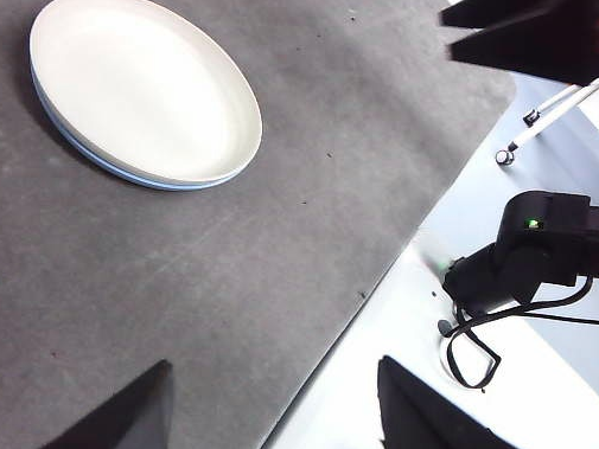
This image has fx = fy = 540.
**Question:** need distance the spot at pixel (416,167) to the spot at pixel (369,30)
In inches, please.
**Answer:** ~8.9 inches

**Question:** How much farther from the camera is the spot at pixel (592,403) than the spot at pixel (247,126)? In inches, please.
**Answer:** ~4.5 inches

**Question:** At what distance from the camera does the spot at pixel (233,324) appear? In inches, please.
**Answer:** ~16.9 inches

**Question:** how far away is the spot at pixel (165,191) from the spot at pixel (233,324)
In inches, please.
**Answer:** ~5.0 inches

